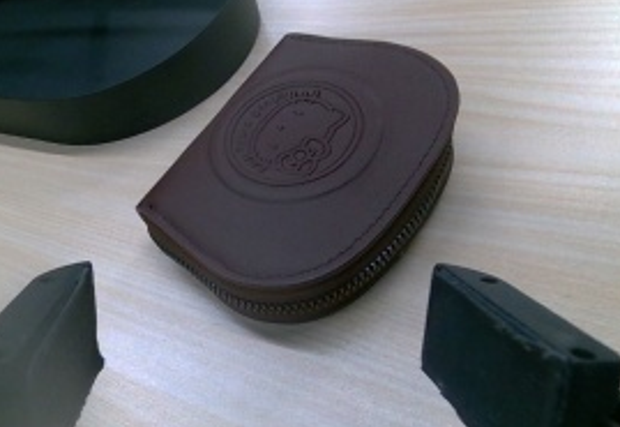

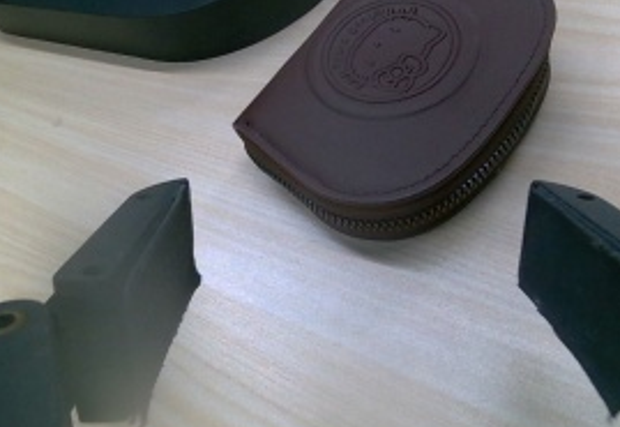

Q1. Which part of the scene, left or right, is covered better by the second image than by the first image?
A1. Left.

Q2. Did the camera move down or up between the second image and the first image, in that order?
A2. Up.

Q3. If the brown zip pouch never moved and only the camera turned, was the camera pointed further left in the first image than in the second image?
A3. No.

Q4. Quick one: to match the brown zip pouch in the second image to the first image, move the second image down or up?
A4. Down.

